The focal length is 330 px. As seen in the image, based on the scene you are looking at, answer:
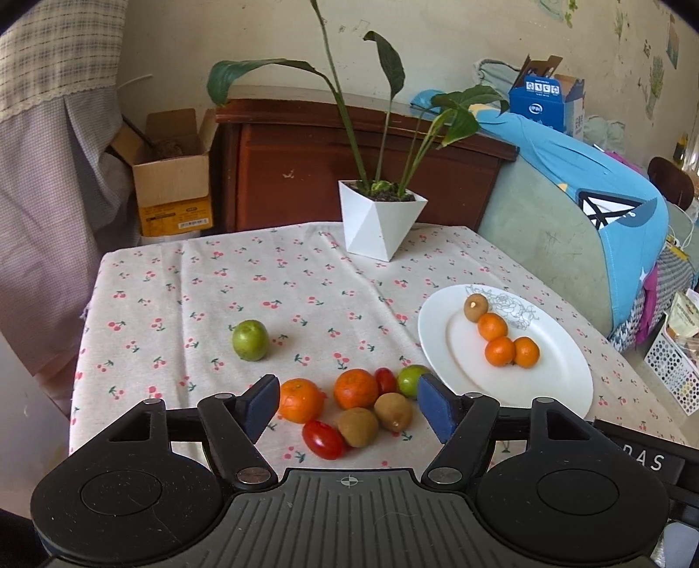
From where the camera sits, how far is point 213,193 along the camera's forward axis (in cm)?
49.4

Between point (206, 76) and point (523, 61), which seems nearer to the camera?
point (206, 76)

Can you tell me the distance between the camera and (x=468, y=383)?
254mm

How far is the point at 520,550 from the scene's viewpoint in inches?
1.45

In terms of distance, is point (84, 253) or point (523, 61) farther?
point (523, 61)

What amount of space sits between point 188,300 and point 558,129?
724mm

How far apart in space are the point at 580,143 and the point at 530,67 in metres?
0.265

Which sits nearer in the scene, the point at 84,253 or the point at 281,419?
the point at 281,419

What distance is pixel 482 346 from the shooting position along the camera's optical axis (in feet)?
0.992

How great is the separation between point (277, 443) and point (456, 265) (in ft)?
1.133

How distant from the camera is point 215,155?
18.13 inches

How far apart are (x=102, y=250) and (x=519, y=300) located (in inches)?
23.45

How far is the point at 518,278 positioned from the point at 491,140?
0.227 m

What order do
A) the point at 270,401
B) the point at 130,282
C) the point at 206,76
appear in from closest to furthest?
the point at 270,401 < the point at 130,282 < the point at 206,76

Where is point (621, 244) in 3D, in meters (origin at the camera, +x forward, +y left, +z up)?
(0.343, -0.387, 0.082)

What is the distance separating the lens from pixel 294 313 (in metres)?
0.299

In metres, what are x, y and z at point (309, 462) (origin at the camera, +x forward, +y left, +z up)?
(0.188, 0.027, -0.101)

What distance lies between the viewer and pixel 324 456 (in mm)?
188

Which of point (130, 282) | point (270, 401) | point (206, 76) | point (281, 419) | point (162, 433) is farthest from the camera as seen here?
point (206, 76)

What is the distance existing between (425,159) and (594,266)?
30.6 cm

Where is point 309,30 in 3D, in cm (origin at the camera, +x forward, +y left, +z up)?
(54.9, 9.7, 62.1)

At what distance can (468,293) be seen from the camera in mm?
358

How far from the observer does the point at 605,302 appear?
38.1 centimetres
